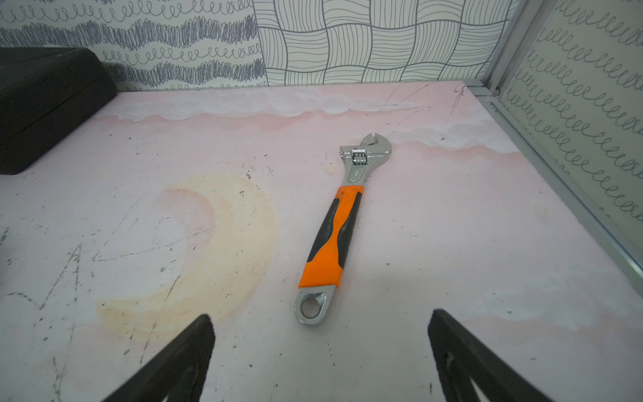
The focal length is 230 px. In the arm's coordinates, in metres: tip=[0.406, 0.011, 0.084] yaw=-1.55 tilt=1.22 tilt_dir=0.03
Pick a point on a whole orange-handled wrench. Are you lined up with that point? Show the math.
Whole orange-handled wrench: at (333, 237)
Spot straight below the gripper: (321, 358)
Gap right in the image ≈ 0.011 m
Gap up in the image ≈ 0.073 m
Image right, in the arm's axes = (cos(yaw), sin(yaw)) = (cos(-1.55), sin(-1.55)) = (0.021, -1.000)
Image up, in the arm's axes = (-sin(yaw), cos(yaw)) = (1.000, 0.021)
Move = gap right × image right + gap up × image up = 0.011 × (0.021, -1.000) + 0.073 × (1.000, 0.021) = (0.073, -0.009) m
New position = tip + move = (0.406, 0.011) + (0.073, -0.009) = (0.479, 0.002) m
Length of the move = √(0.073² + (-0.009)²) = 0.074 m
Lined up (within 0.02 m)? 0.074 ≥ 0.02, so no
